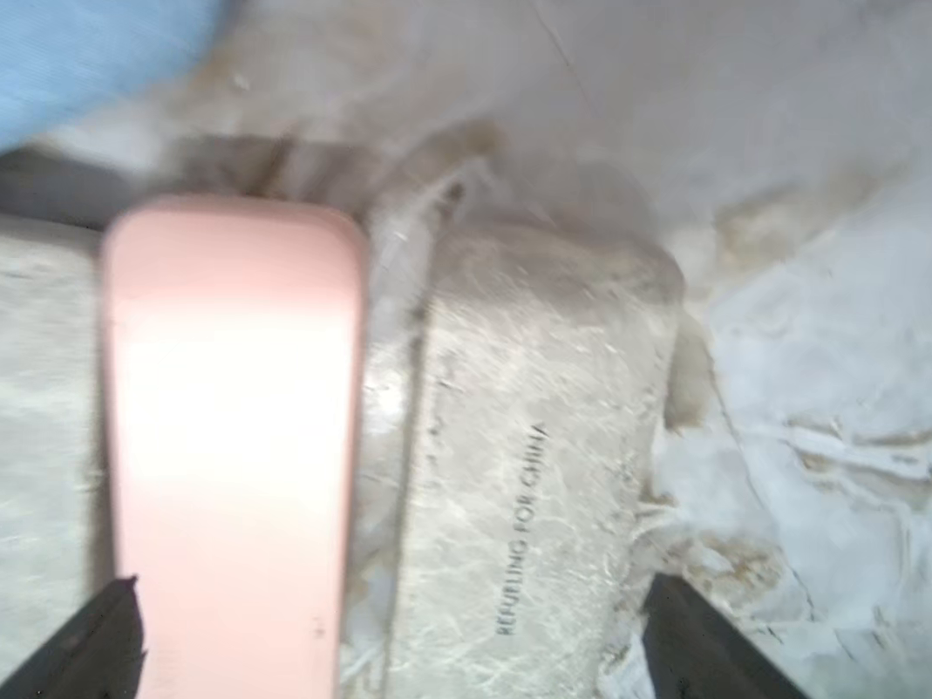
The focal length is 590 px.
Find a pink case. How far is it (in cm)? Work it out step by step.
Pixel: (232, 281)
Edge pixels: (110, 464), (351, 470)
Apparent size = sqrt((351 - 110)**2 + (470 - 464)**2) = 241 px
Real size ~ 6.7 cm
Distance from the camera = focal length * real size / apparent size = 590 * 6.7 / 241 = 16.4 cm
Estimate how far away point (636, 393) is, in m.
0.16
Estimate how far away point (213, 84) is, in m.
0.17
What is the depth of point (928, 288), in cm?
18.2
